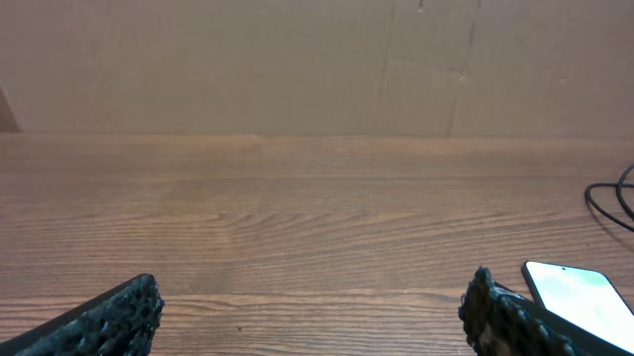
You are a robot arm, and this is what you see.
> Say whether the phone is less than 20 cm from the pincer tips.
no
